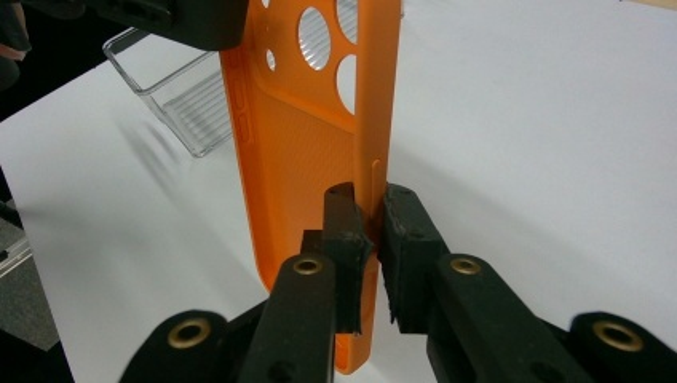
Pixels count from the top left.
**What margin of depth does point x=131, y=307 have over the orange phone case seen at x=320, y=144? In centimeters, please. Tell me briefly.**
Just about 12.3 cm.

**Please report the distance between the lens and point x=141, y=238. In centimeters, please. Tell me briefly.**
Its depth is about 25.4 cm.

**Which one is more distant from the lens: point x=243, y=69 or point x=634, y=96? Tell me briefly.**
Point x=634, y=96, by depth.

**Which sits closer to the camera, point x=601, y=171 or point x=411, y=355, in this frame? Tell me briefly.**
Going with point x=411, y=355.

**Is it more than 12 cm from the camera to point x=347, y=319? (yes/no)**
No

